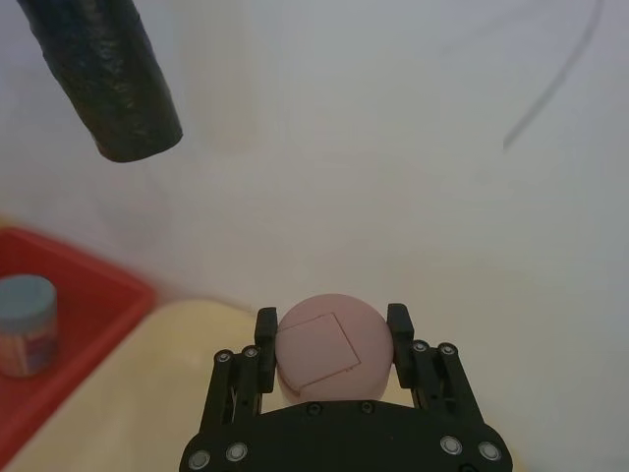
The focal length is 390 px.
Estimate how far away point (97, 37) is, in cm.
15.5
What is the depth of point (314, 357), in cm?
15.4
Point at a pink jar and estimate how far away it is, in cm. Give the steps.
Position in the image: (319, 359)
Edge pixels: (275, 350), (392, 344)
Apparent span = √((392 − 275)² + (350 − 344)²) = 117 px
True span ≈ 4.7 cm
Depth = focal length × true span ÷ apparent span = 390 × 4.7 ÷ 117 = 15.7 cm
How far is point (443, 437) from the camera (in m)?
0.106
